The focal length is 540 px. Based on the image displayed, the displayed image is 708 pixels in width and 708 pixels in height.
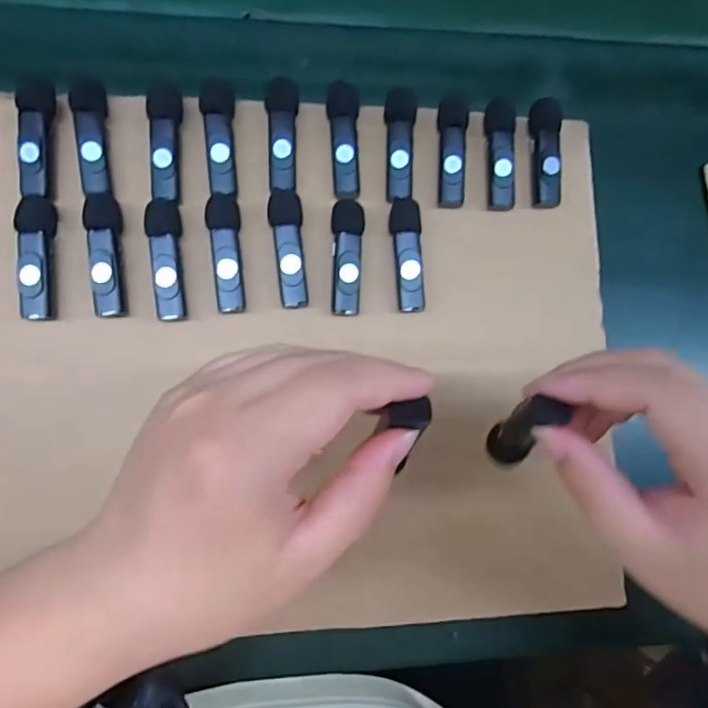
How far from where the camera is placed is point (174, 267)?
288 millimetres

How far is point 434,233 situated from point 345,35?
0.15m

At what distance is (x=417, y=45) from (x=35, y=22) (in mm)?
236

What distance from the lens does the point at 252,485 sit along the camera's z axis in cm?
14.8

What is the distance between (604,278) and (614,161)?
0.265 ft

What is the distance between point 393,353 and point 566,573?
5.79 inches

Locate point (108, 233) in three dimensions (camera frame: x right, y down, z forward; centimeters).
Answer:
(-13.1, -6.5, 28.9)

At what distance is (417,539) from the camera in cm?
31.1

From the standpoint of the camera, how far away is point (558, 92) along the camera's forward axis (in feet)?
1.20

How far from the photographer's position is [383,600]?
0.31 metres

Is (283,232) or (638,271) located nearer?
(283,232)

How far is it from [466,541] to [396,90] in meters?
0.26

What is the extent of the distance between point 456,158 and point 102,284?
0.21 meters

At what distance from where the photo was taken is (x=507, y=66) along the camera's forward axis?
14.12 inches

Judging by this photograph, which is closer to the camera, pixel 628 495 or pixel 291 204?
pixel 628 495

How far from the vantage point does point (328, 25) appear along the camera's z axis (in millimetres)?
355

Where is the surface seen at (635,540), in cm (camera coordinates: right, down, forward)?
(10.1, 6.7, 19.4)

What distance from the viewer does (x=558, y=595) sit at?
0.28 meters

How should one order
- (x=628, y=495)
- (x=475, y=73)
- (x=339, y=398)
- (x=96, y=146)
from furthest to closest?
(x=475, y=73), (x=96, y=146), (x=628, y=495), (x=339, y=398)

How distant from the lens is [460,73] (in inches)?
13.65

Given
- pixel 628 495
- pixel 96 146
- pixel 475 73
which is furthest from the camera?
pixel 475 73

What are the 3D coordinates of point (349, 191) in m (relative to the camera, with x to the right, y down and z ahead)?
(-0.002, -0.094, 0.311)

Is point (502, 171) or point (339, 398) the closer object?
point (339, 398)
